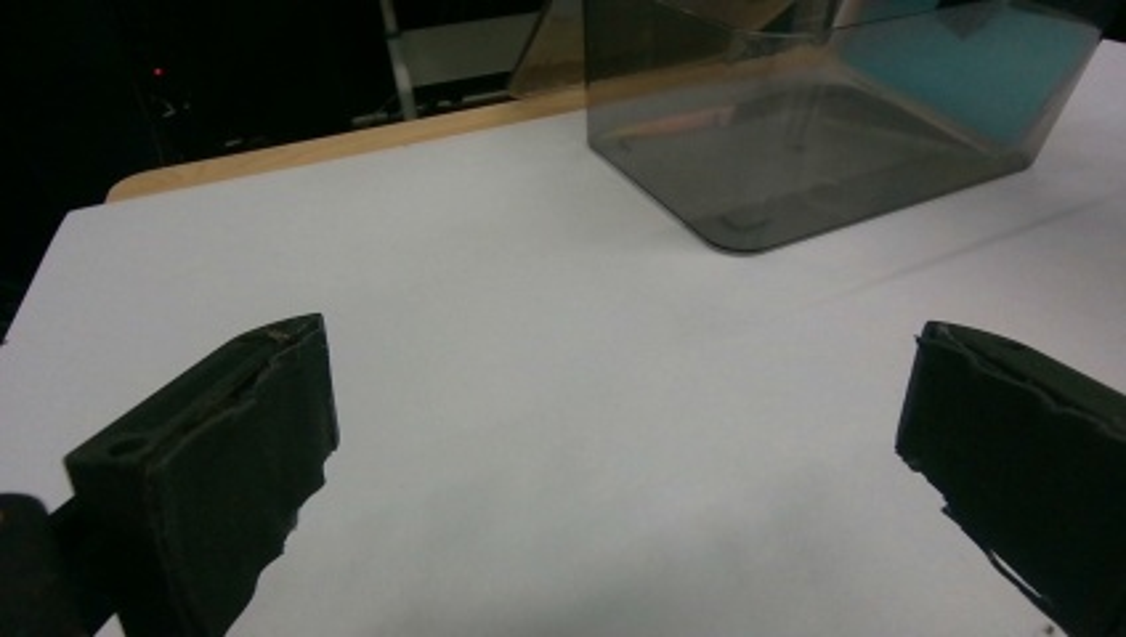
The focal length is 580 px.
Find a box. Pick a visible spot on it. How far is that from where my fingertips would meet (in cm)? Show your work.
Where the fingertips would meet: pixel (612, 357), depth ≈ 11.4 cm
Box: pixel (824, 120), depth ≈ 24.1 cm
Ahead = object depth - fingertip depth = 24.1 - 11.4 = 12.7 cm
Right of the fingertips ≈ 10.0 cm
Down from the fingertips ≈ -9.1 cm
Distance = sqrt(ahead^2 + right^2 + down^2) = sqrt(12.7^2 + 10.0^2 + (-9.1)^2) = 18.5 cm
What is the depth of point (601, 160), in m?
0.359
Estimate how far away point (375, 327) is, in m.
0.246
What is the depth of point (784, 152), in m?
0.243
